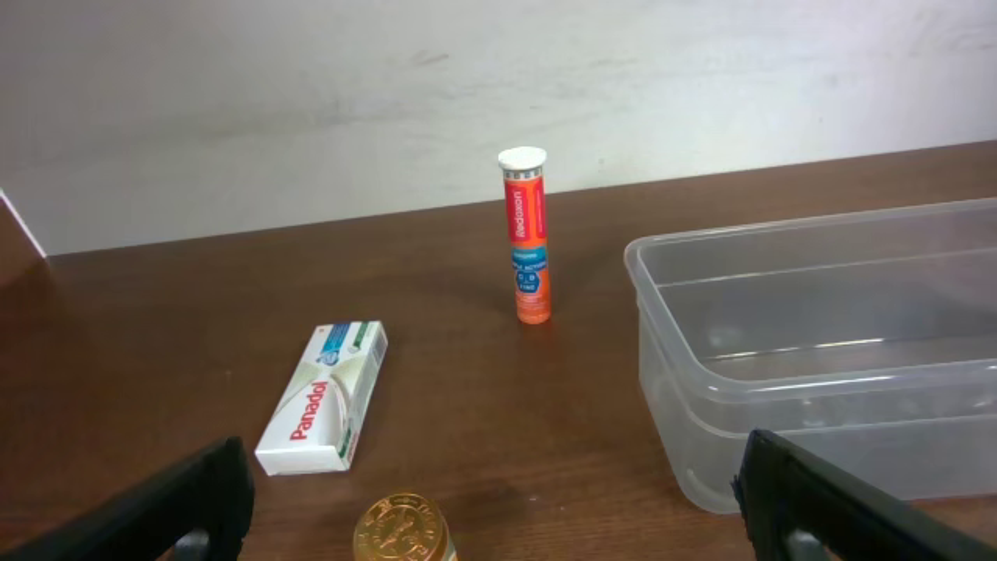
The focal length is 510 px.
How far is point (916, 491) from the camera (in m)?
0.245
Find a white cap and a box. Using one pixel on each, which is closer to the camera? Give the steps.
White cap: pixel (521, 158), depth: about 34.1 cm
Box: pixel (309, 438), depth: about 29.4 cm
Comparison: 29.4 < 34.1
Closer: box
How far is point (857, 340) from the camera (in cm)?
35.0
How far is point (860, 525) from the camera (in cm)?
6.5
